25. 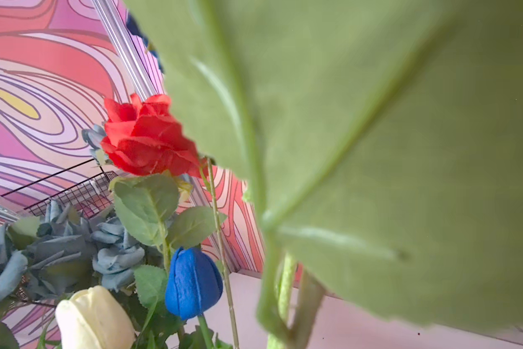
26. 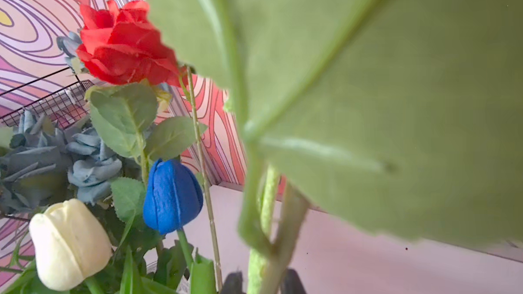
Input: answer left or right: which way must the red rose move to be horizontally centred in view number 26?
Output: Right
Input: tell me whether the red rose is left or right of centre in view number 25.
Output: Left
